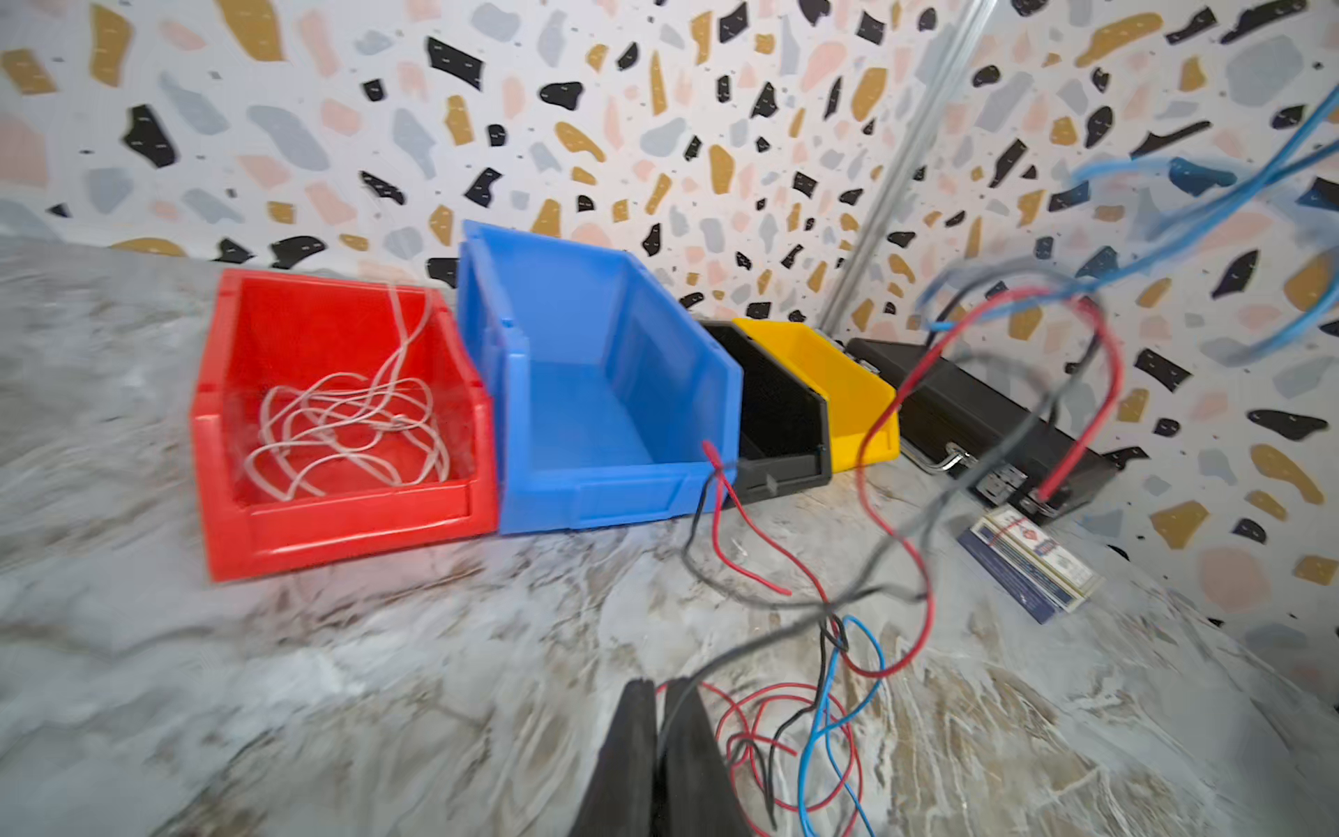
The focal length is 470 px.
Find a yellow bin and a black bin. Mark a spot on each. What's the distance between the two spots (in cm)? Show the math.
Yellow bin: pixel (858, 393), depth ≈ 49.3 cm
Black bin: pixel (783, 411), depth ≈ 42.3 cm
Gap in the image plane ≈ 9.9 cm
Depth gap = 49.3 − 42.3 = 7.0 cm
Total distance = √(gap in the image plane² + depth gap²) = √(9.9² + 7.0²) = 12.1 cm
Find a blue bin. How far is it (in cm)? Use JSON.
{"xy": [611, 381], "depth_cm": 45.9}
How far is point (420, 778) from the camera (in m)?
0.187
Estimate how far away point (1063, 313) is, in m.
0.615
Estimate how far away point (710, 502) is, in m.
0.322
